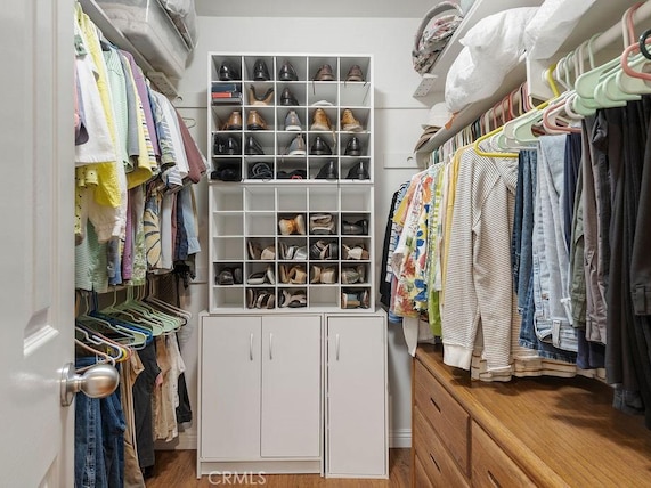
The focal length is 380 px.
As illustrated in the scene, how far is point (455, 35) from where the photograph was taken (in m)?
1.67

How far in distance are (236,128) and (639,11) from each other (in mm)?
1700

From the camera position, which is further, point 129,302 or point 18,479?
point 129,302

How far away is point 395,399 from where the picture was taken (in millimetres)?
2315

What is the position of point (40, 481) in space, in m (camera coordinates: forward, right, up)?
(0.52, -0.40, -0.33)

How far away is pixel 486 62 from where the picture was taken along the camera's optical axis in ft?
4.17

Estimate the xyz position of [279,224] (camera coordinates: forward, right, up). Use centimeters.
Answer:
(214, -26, 11)

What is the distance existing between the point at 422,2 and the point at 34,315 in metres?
2.47

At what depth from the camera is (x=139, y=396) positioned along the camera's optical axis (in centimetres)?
158

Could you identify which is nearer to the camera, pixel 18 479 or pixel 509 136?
pixel 18 479

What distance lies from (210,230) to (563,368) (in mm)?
1667

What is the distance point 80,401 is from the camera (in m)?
1.09

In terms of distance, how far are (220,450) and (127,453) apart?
0.61 m

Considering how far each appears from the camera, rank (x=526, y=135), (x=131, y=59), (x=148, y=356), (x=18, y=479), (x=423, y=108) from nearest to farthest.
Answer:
1. (x=18, y=479)
2. (x=526, y=135)
3. (x=131, y=59)
4. (x=148, y=356)
5. (x=423, y=108)

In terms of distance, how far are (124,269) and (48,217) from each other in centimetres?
73

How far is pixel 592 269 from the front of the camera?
76 centimetres

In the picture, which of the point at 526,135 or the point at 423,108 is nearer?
the point at 526,135

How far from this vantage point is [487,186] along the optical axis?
122cm

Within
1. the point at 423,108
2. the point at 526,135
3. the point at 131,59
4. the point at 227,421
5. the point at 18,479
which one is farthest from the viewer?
the point at 423,108

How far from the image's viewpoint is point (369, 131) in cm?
207

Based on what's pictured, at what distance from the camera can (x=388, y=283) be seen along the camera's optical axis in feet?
6.55

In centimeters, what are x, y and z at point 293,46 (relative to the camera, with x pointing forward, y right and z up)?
(230, -19, 119)

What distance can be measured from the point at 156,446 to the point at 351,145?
207 cm
